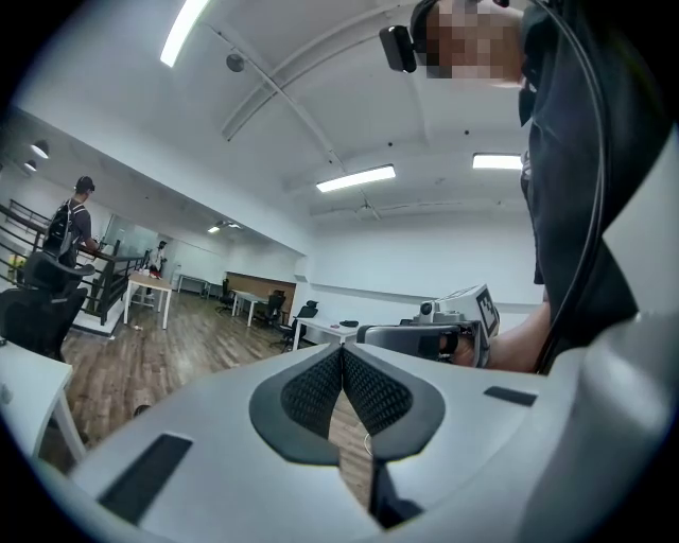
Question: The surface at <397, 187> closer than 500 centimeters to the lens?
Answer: yes

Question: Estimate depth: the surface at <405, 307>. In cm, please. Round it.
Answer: 288 centimeters

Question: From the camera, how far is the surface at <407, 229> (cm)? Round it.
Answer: 312 centimeters

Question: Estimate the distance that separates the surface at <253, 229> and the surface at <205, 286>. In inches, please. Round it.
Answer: 187 inches

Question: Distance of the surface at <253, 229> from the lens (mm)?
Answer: 2682 millimeters

